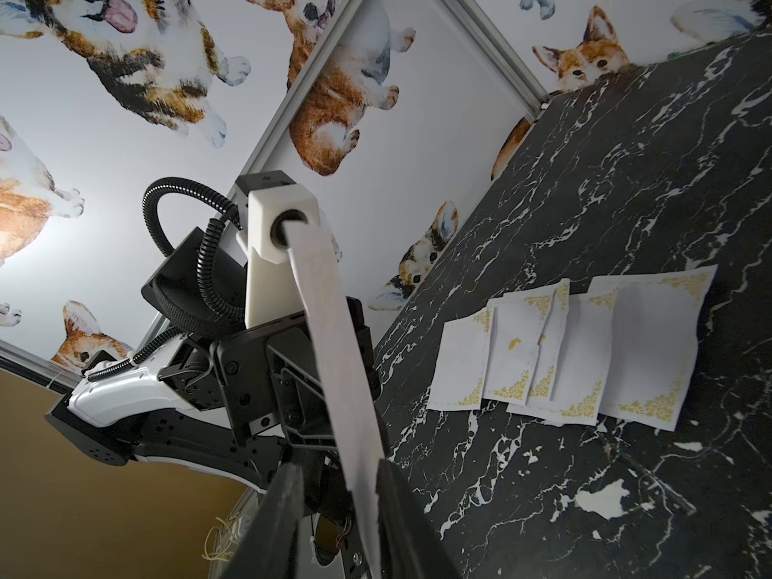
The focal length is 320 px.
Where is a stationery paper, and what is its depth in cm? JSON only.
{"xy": [658, 308], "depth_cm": 30.2}
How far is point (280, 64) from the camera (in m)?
0.613
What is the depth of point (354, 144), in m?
0.670
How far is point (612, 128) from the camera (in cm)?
47.0
